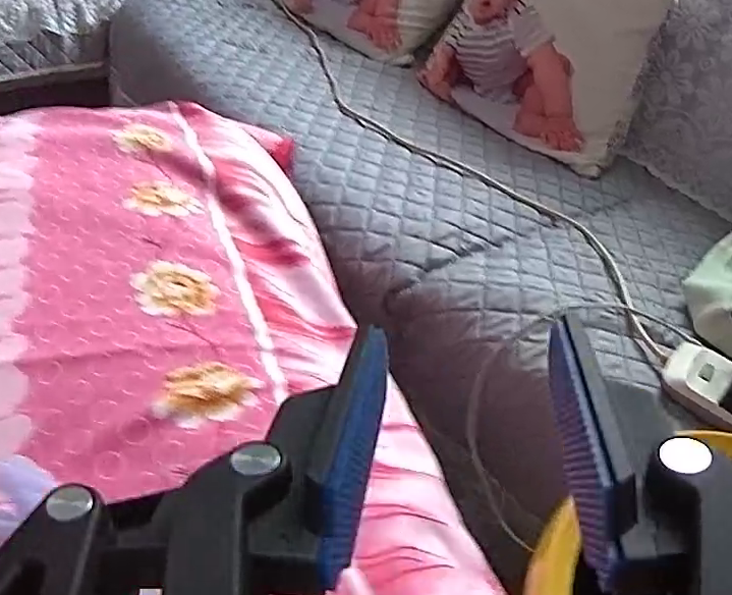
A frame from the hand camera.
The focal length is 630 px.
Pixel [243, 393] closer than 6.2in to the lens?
no

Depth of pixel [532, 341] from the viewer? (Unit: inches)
About 22.7in from the camera.

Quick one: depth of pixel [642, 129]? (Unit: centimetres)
Pixel [642, 129] sits about 96.0cm away.

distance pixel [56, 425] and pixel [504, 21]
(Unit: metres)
It's about 0.918m.

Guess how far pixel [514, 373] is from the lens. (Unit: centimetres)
Around 56.3cm.

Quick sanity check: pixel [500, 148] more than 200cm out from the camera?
no

